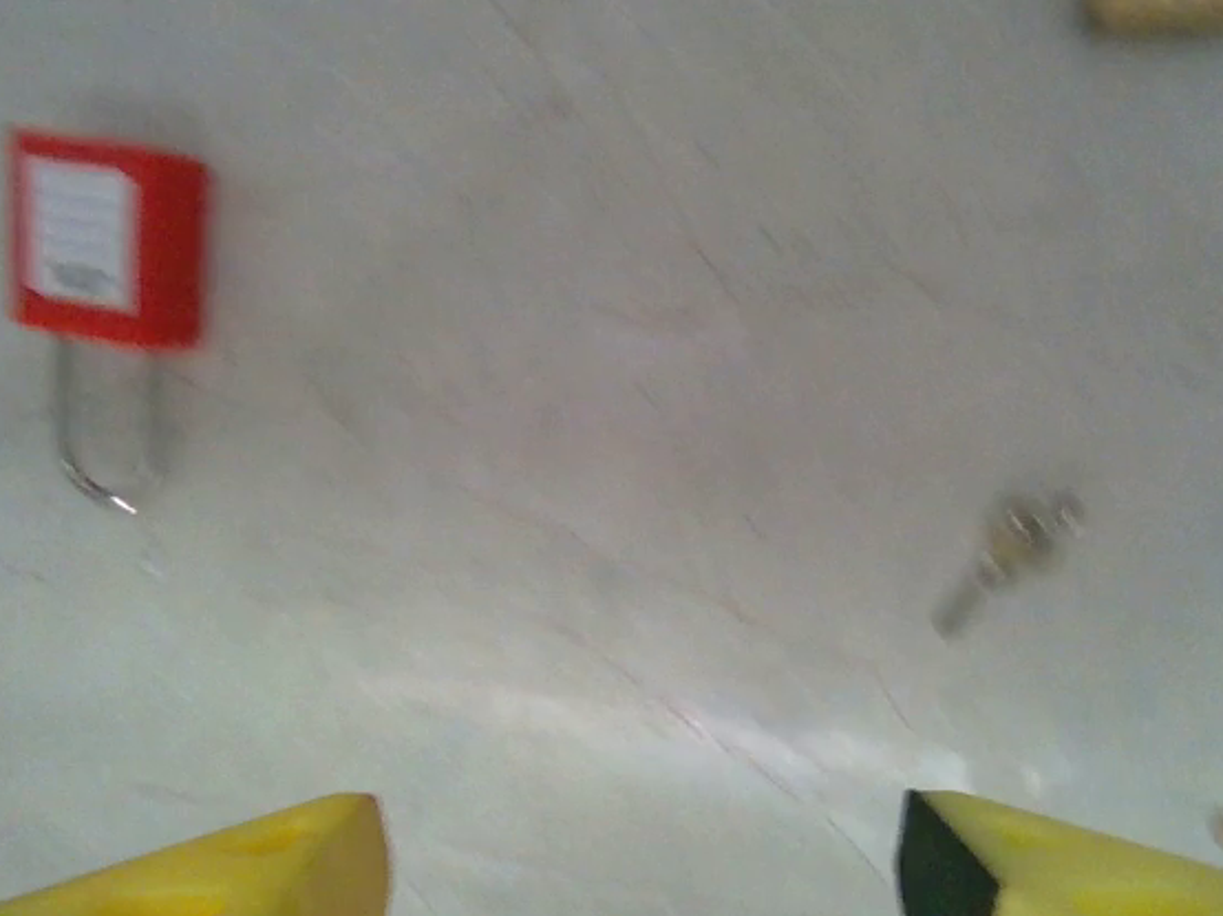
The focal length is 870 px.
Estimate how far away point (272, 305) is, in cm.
21.2
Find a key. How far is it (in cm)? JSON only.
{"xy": [1009, 555], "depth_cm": 18.7}
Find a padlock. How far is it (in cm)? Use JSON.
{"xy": [104, 237], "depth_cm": 19.6}
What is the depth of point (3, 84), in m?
0.216
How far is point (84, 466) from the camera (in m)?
0.234
